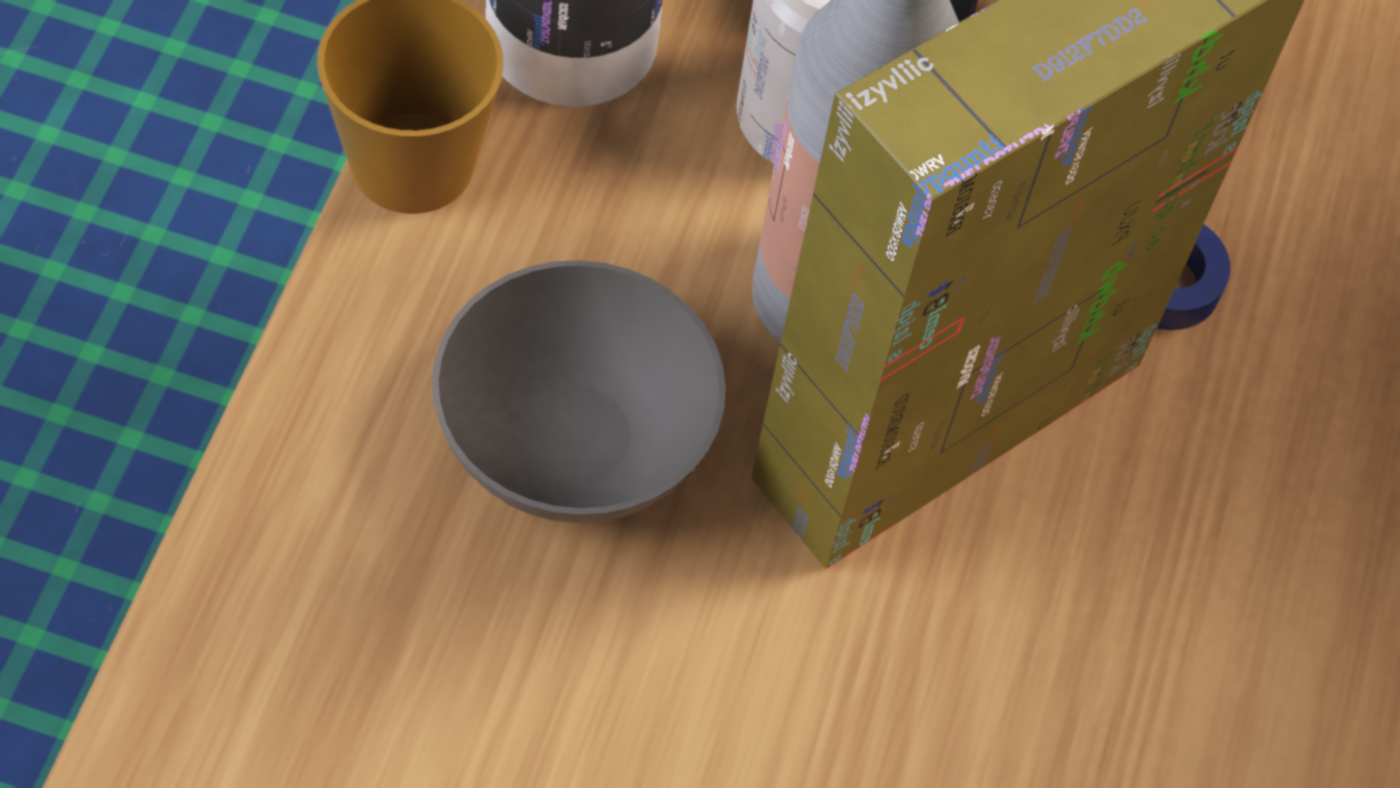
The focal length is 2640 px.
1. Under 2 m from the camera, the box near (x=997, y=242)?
yes
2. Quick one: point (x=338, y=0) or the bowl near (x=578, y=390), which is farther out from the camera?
point (x=338, y=0)
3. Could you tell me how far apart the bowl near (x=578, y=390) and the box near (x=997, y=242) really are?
0.28 m
